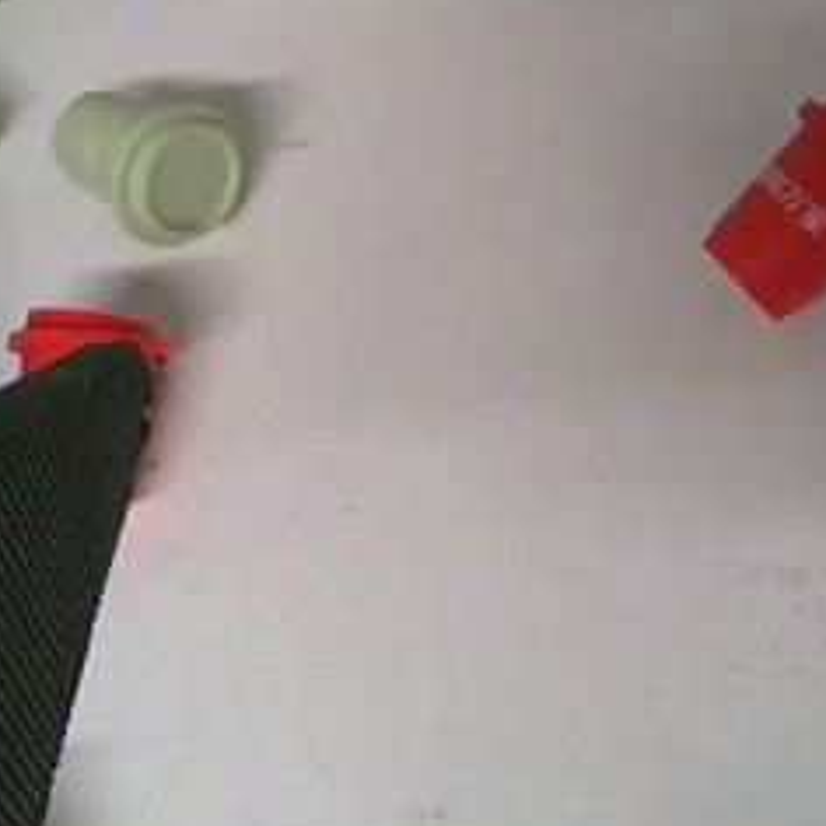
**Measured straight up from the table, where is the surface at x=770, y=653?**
Its height is 0.0 inches.

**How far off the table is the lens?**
It's 11.3 inches up.

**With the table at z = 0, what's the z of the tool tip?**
I'd estimate 5.9 inches.

